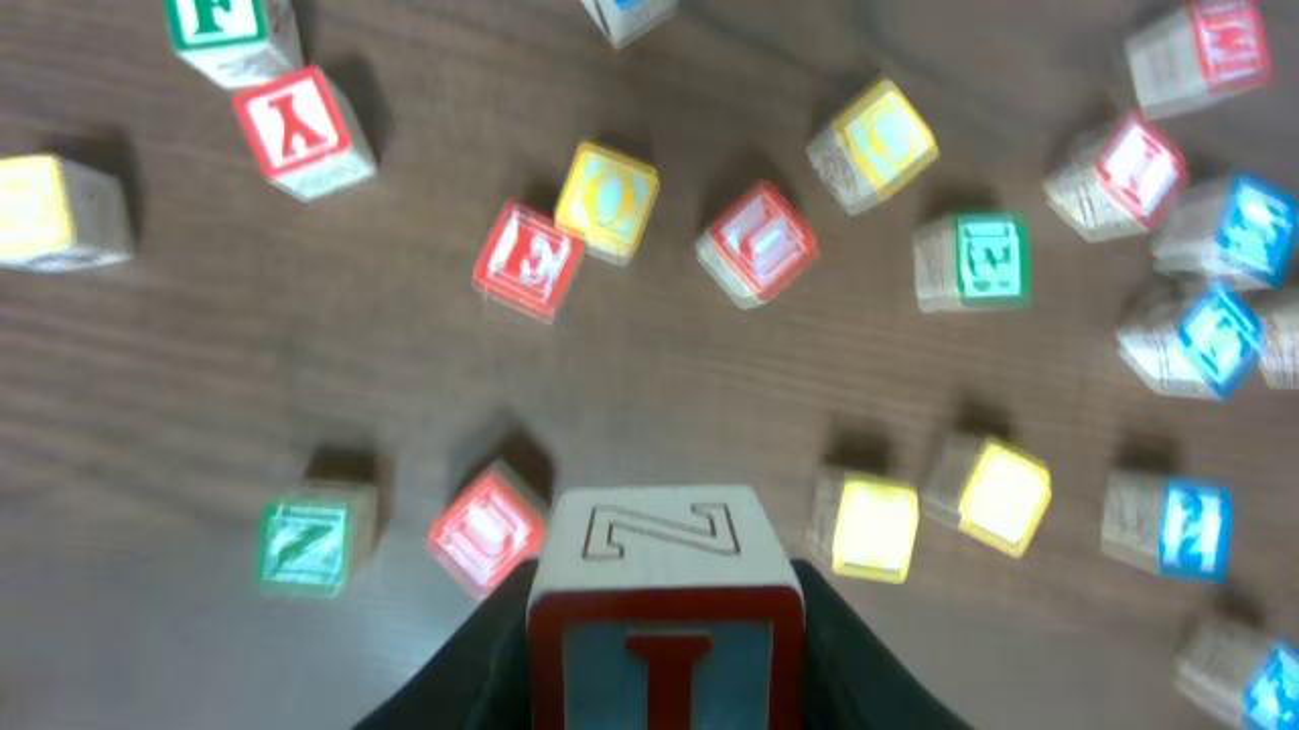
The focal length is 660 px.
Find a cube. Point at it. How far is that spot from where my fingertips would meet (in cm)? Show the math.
Where the fingertips would meet: pixel (647, 598), depth ≈ 9.5 cm
Cube: pixel (873, 151), depth ≈ 23.8 cm
Ahead = object depth - fingertip depth = 23.8 - 9.5 = 14.3 cm
Right of the fingertips ≈ 8.0 cm
Down from the fingertips ≈ -11.2 cm
Distance = sqrt(ahead^2 + right^2 + down^2) = sqrt(14.3^2 + 8.0^2 + (-11.2)^2) = 19.8 cm
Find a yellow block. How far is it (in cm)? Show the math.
Position in the image: (611, 189)
Edge pixels: (588, 248), (623, 155)
Span in pixels = sqrt((623 - 588)^2 + (248 - 155)^2) = 99 px
Physical span ≈ 3.5 cm
Depth = focal length * physical span / span in pixels = 660 * 3.5 / 99 = 23.3 cm
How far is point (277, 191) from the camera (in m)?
0.247
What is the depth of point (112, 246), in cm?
23.1
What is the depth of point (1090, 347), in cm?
28.4
